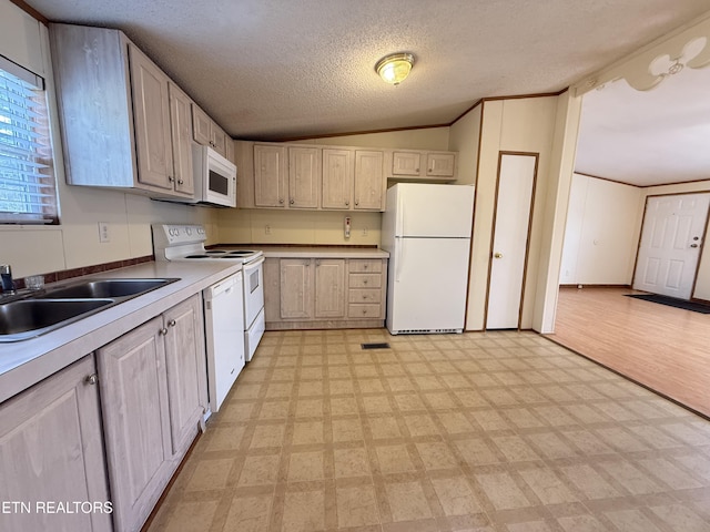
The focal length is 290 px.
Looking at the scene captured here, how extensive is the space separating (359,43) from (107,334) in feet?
6.75

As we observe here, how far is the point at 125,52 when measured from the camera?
1.45 m

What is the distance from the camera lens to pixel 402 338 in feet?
10.3

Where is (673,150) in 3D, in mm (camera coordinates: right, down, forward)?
(4441, -1614, 3990)

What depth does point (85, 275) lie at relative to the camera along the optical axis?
157 centimetres

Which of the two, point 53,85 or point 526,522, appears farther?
point 53,85

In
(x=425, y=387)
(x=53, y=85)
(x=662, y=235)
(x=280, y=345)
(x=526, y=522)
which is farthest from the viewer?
(x=662, y=235)

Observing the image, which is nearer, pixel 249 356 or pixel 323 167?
pixel 249 356

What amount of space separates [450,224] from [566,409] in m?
1.85

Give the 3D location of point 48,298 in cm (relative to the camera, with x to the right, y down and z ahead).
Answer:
(-127, 14, 119)

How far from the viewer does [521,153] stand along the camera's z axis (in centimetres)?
311

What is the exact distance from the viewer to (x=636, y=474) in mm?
1438

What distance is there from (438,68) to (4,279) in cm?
284

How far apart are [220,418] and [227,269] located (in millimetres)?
944

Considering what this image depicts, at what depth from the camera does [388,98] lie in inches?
107

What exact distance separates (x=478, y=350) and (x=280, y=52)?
2.98 m

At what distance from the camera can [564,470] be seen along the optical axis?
1.46 metres

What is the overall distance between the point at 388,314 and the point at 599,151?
4.17 m

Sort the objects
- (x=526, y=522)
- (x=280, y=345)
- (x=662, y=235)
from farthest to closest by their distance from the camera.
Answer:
(x=662, y=235)
(x=280, y=345)
(x=526, y=522)

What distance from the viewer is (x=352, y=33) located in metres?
1.75

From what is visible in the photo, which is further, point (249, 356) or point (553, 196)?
point (553, 196)

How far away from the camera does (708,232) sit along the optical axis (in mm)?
4805

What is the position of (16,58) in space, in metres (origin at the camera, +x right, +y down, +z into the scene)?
(-1.47, -0.90, 1.24)
